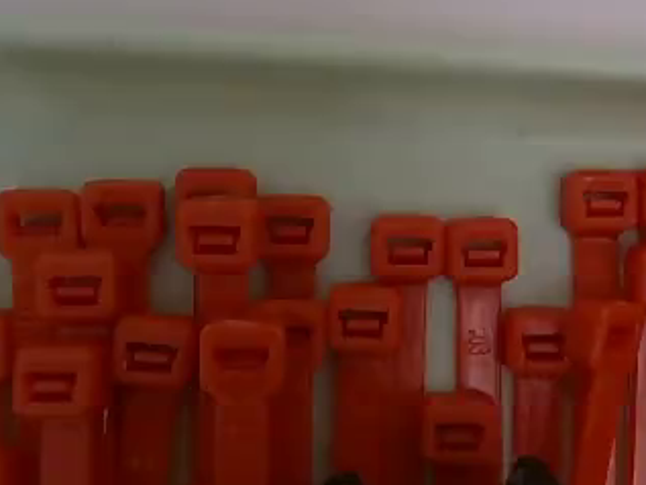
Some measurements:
> What's the range from the camera to the pale green flat rectangular tray at x=380, y=119 (millimeters)? Leave out the unit.
104
> Depth estimate for the spot at x=308, y=178, please. Measure in millimeters. Leave out the unit.
105
> I want to know how far the spot at x=579, y=151 is from the camera. Measure in millimeters. Leave out the unit.
103
> Find the depth of the spot at x=145, y=76. Measure in millimeters. Leave out the unit.
105
> Could you tell me how far apart the pale green flat rectangular tray at x=380, y=119 and the spot at x=308, y=178 really are (millimeters)? Leave out the unit.
12
